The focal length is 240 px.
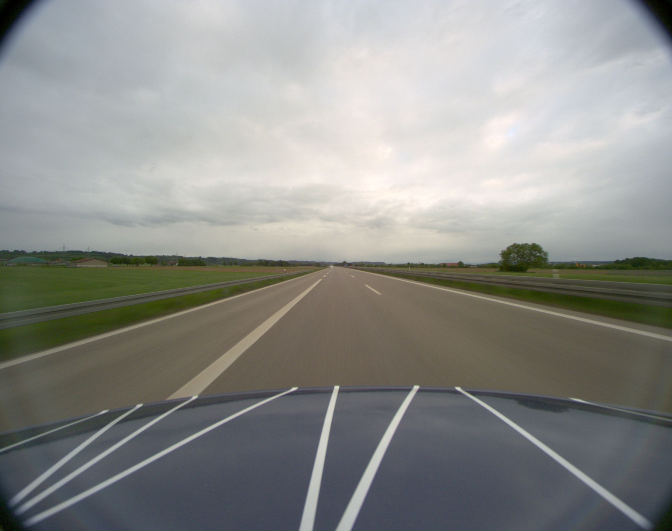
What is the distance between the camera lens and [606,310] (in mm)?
6990

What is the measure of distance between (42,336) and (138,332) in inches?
66.5

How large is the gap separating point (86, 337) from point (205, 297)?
5815 millimetres

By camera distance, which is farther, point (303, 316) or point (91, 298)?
point (91, 298)

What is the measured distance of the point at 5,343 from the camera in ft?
16.1

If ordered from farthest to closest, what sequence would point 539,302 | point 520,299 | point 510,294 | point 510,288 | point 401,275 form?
point 401,275
point 510,294
point 510,288
point 520,299
point 539,302

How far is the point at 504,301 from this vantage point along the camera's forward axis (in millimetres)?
9719

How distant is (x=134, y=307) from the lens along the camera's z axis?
7.41 m

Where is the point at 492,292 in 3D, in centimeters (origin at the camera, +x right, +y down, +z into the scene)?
(772, 122, 1176)

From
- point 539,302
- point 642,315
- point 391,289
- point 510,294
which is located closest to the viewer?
point 642,315

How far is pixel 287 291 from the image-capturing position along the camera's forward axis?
1563cm

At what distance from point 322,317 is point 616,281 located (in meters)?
27.7

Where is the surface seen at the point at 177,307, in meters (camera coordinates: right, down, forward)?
(-6.41, 1.59, 9.44)

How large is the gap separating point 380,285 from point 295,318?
38.1 feet

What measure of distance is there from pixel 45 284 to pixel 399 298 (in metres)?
38.8

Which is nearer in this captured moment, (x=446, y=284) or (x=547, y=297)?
(x=547, y=297)

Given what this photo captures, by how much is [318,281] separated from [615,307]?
20.4 meters

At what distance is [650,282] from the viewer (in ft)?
58.9

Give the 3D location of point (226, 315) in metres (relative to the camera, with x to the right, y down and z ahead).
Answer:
(-3.88, 1.68, 8.30)

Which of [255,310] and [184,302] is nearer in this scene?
[255,310]

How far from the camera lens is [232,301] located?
1167 cm

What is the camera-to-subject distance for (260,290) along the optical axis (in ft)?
56.6

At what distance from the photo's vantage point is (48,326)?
526 centimetres
